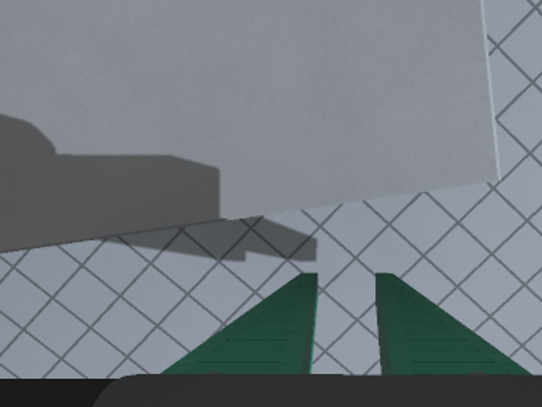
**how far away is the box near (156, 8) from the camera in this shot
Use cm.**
11.6cm

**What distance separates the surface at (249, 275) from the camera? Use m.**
0.160m

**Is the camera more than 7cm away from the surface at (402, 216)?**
Yes

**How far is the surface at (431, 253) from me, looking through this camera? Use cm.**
15.3cm

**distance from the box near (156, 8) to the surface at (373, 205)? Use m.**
0.068m

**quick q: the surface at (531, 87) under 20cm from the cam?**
Yes

